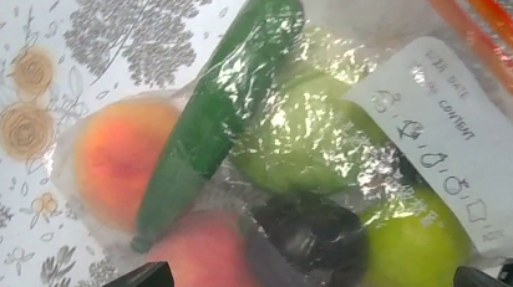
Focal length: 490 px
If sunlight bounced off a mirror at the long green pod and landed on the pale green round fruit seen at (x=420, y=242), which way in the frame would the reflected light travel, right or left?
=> right
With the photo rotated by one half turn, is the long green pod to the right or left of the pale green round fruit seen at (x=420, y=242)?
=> right
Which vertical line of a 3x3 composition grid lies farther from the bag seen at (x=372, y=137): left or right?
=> left
